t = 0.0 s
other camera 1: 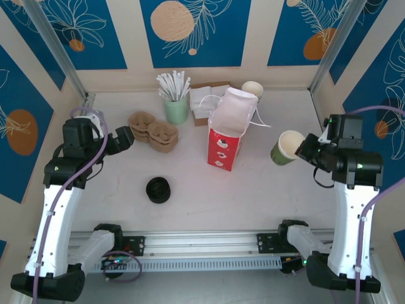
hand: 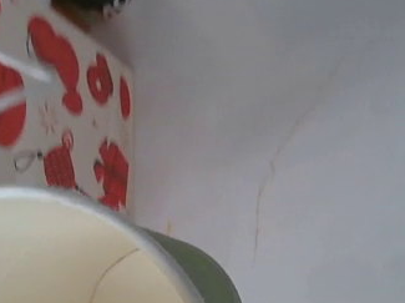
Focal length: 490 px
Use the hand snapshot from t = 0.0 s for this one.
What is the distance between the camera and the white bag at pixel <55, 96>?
36.6 cm
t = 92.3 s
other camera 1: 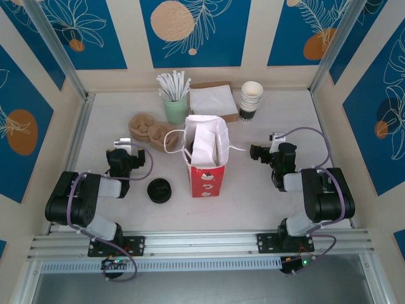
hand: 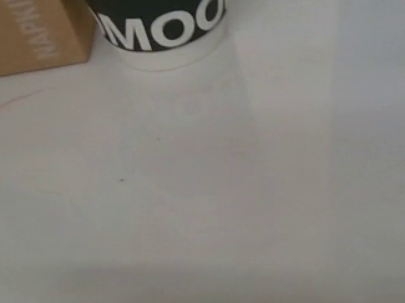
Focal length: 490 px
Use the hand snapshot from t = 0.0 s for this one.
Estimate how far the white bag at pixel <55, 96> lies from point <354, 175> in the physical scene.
24.1 cm
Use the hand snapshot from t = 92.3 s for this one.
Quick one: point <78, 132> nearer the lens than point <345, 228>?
nope
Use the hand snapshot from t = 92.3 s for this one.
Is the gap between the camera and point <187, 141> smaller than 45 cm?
yep
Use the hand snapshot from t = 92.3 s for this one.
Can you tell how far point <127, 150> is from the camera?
21.3 cm
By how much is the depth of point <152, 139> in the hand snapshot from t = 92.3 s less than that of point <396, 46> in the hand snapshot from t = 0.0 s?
19.1 cm
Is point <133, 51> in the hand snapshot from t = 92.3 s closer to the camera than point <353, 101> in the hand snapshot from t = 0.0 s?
yep
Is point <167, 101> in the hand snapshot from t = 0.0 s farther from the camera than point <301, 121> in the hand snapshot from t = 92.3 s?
yep
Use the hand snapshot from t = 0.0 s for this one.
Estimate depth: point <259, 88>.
44.4 cm
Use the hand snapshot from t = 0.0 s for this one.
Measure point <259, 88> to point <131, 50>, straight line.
14.4 cm
